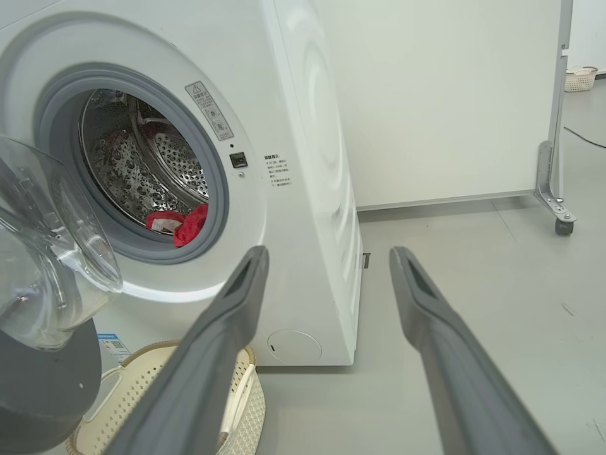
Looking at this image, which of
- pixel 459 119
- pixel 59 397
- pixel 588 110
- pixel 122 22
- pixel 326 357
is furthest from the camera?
pixel 588 110

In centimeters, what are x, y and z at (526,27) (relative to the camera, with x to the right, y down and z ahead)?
(55.9, -50.1, 76.9)

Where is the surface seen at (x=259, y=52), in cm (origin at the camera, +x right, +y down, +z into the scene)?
(-5.0, -19.9, 37.0)

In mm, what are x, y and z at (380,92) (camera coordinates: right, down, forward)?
(225, -391, 921)

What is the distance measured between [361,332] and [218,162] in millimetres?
504

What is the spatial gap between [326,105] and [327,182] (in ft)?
0.577

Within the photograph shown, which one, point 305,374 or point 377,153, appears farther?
point 377,153

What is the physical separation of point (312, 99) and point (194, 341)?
49.8 cm

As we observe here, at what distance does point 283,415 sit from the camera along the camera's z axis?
582 mm

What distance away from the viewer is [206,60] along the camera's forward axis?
384 mm

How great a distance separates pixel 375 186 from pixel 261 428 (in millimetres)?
806

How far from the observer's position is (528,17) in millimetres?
758

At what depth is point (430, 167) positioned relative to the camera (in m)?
1.003

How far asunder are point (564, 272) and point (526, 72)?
1.754 ft

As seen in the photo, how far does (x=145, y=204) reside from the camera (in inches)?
26.28

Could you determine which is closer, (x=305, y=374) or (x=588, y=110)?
(x=305, y=374)

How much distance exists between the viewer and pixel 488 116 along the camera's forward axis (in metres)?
0.892

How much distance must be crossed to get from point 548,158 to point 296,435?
1.032 metres

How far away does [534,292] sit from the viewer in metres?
0.705

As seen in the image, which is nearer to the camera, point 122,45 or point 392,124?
point 122,45

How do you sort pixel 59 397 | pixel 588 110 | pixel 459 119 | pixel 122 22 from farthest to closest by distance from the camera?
pixel 588 110, pixel 459 119, pixel 122 22, pixel 59 397

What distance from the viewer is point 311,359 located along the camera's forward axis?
2.053 ft

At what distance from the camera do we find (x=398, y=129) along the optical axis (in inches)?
37.90
